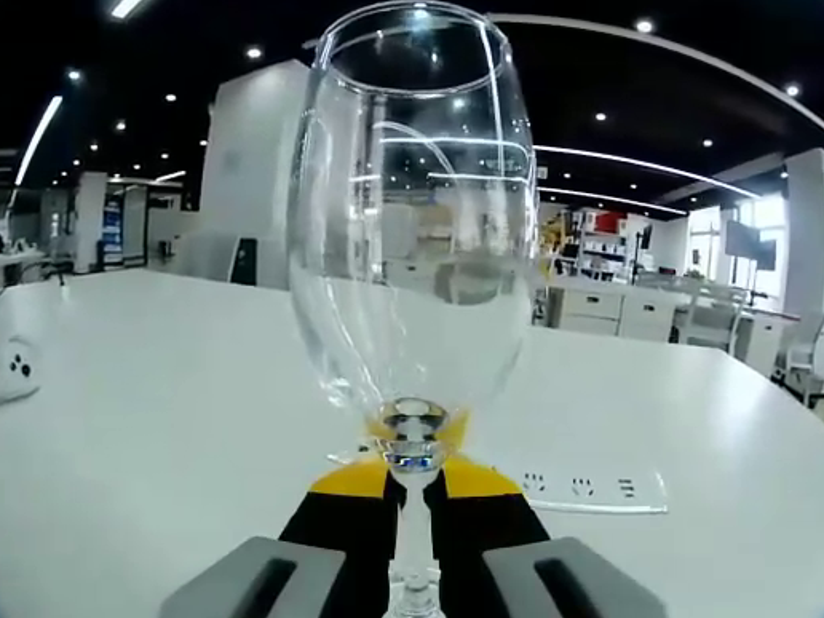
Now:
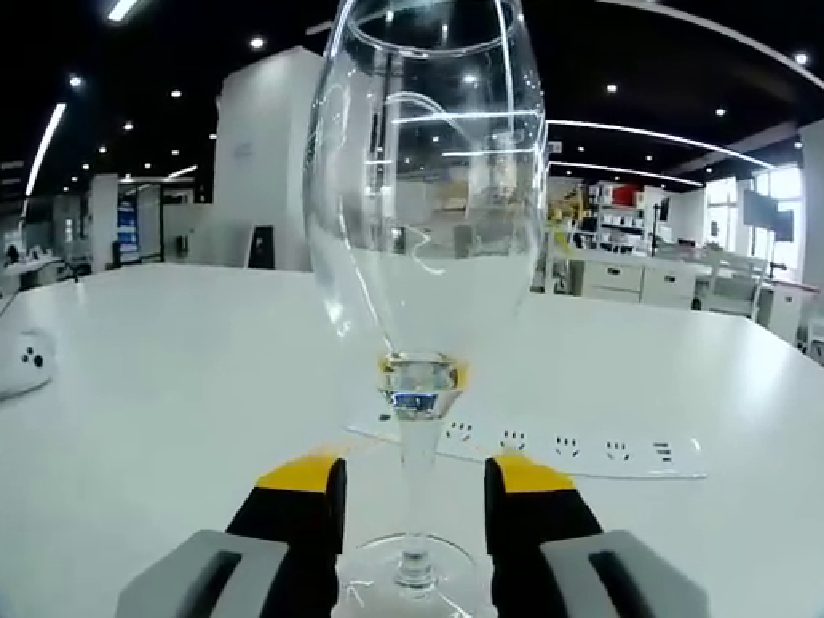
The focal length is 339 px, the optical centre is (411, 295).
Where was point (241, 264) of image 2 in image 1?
[225, 276]
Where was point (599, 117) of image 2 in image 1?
[586, 145]
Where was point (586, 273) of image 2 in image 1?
[566, 301]
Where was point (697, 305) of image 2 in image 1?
[674, 336]
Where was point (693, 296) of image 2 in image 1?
[672, 324]
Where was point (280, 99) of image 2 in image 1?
[272, 112]
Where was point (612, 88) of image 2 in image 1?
[601, 117]
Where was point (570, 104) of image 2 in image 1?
[558, 131]
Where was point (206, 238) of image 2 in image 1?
[190, 246]
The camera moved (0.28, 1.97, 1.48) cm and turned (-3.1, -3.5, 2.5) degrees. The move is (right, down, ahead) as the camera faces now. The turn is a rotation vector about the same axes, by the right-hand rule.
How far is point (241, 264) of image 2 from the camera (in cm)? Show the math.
Same point in image 1: (225, 276)
Lens distortion: too large to triangulate
Depth by eye ~ 139.5 cm
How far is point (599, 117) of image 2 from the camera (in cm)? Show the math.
Same point in image 1: (586, 145)
Lens distortion: too large to triangulate
Depth by eye ~ 369.7 cm
